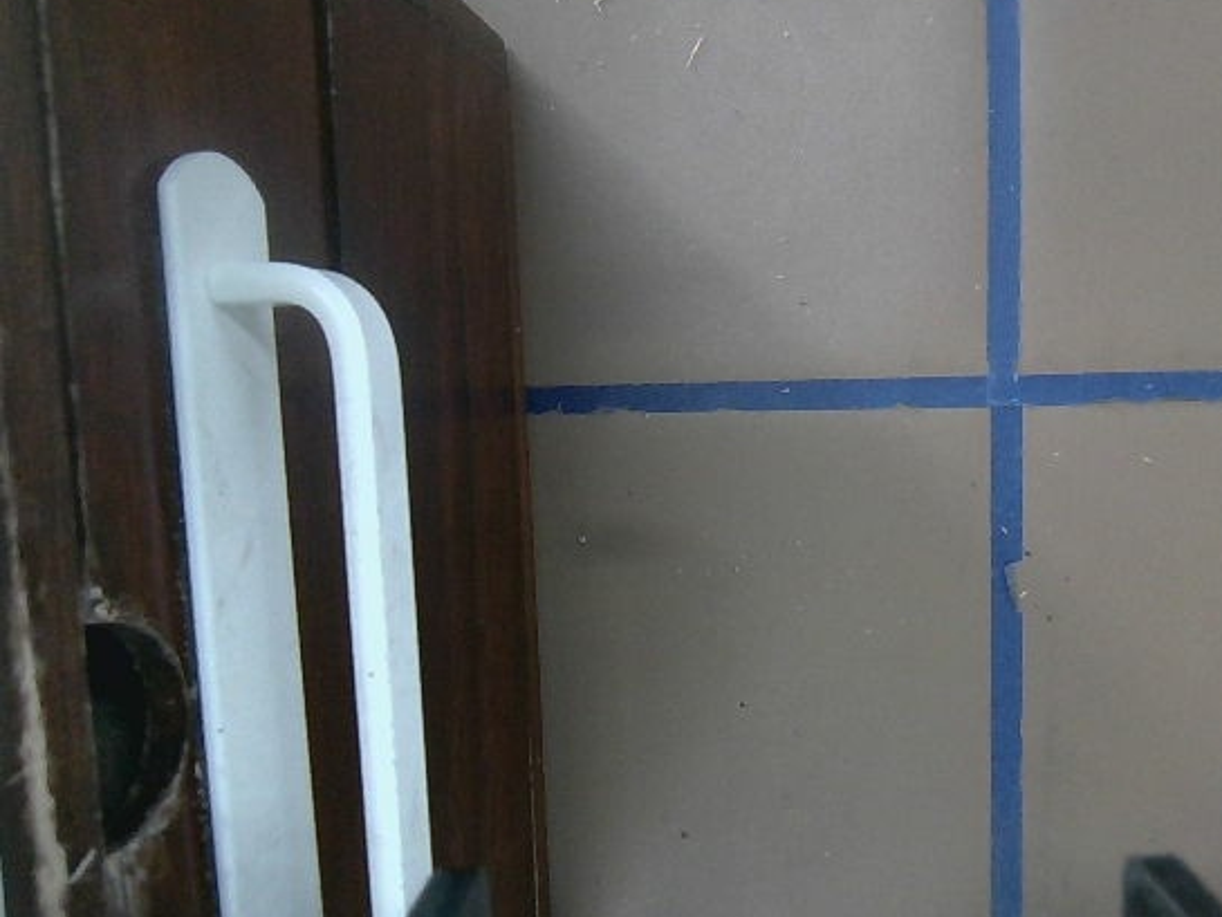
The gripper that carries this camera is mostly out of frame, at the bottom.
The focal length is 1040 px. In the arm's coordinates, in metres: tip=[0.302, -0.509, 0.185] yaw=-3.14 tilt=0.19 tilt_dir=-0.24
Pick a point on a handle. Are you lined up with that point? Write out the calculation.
Handle: at (227, 290)
Going straight down, the gripper lands at: (867, 649)
Error right in the image ≈ -0.106 m
Error up in the image ≈ 0.098 m
Image right, in the arm's axes = (cos(yaw), sin(yaw)) = (cos(-3.14), sin(-3.14)) = (-1.000, -0.002)
Image up, in the arm's axes = (-sin(yaw), cos(yaw)) = (0.002, -1.000)
Move = error right × image right + error up × image up = -0.106 × (-1.000, -0.002) + 0.098 × (0.002, -1.000) = (0.106, -0.098) m
New position = tip + move = (0.302, -0.509) + (0.106, -0.098) = (0.408, -0.607) m
Distance to move = √(0.106² + (-0.098)²) = 0.144 m
Lined up (within 0.02 m)? 0.144 ≥ 0.02, so no
